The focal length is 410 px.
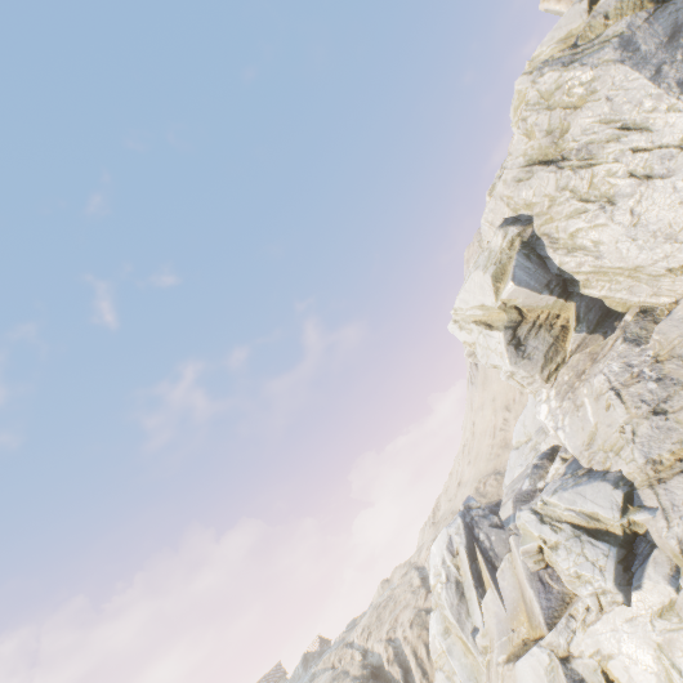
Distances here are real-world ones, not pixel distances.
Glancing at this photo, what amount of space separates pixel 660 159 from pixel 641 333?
7.22 metres

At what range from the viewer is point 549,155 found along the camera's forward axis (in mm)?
21669

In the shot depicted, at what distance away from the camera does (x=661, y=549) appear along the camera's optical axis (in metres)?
13.8

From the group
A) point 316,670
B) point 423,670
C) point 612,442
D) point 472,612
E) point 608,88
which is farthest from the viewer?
point 316,670

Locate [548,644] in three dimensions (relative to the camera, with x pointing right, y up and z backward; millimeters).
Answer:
(8379, -12267, -15541)

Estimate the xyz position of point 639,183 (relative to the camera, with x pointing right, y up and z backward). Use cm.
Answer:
(1260, 657, -1748)

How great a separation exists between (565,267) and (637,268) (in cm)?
345

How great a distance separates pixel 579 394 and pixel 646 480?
19.7 feet

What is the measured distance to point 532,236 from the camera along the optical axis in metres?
23.1

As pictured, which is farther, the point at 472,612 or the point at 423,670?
the point at 423,670

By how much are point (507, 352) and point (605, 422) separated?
704 cm

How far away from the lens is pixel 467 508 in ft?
79.4

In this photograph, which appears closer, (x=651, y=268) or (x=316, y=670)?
(x=651, y=268)

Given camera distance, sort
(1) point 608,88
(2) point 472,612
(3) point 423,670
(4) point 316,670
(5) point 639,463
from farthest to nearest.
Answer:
(4) point 316,670
(3) point 423,670
(2) point 472,612
(1) point 608,88
(5) point 639,463

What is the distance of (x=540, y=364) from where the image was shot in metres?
23.5

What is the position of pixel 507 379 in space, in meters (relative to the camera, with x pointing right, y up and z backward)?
(10.61, -2.50, -25.82)

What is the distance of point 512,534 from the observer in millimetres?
20452

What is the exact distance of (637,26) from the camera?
18.3 metres

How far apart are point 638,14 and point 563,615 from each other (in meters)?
25.6

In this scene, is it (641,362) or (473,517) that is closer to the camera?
(641,362)

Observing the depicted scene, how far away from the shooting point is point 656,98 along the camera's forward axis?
1674 centimetres

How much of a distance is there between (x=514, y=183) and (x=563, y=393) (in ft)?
39.9

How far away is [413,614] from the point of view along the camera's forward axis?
32.4 metres
